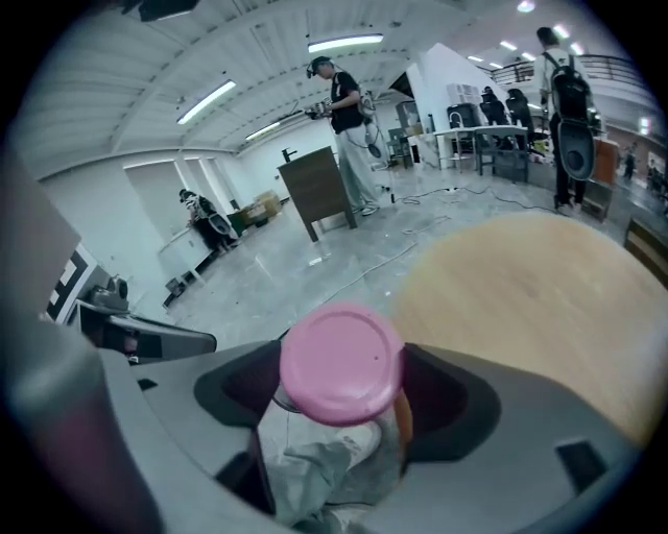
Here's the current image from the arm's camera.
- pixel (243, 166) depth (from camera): 475.9 cm.
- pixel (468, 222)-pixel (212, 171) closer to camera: Pixel (468, 222).
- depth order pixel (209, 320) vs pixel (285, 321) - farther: Pixel (209, 320).
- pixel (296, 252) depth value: 145.6 cm.
